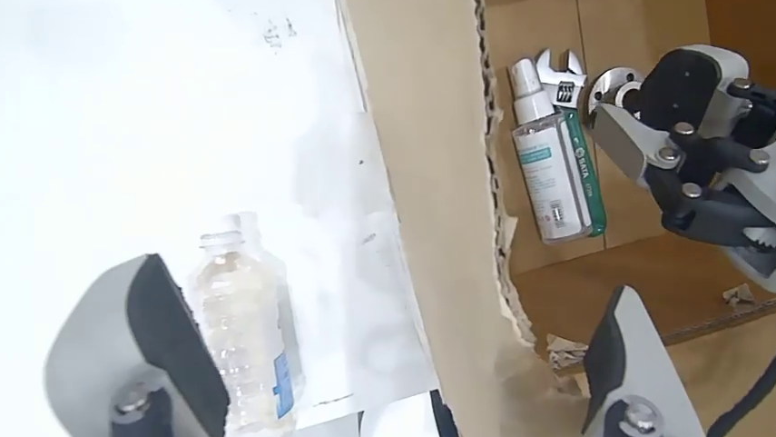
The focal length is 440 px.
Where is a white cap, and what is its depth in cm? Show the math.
Location: (531, 100)
Opposite edges: (517, 62), (537, 118)
Size in pixels = sqrt((537 - 517)^2 + (118 - 62)^2) = 59 px
True size: about 4.5 cm
Depth = focal length * true size / size in pixels = 440 * 4.5 / 59 = 33.6 cm
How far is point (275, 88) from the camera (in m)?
0.327
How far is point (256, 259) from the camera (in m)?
0.351
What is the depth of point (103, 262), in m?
0.339
